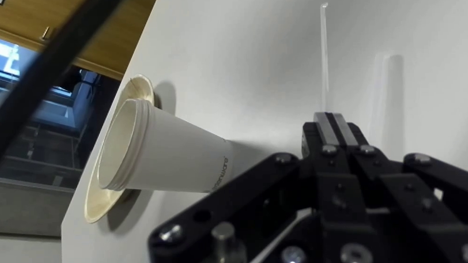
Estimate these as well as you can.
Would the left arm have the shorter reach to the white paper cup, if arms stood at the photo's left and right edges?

Yes.

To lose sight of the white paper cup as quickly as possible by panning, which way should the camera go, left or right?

Right.

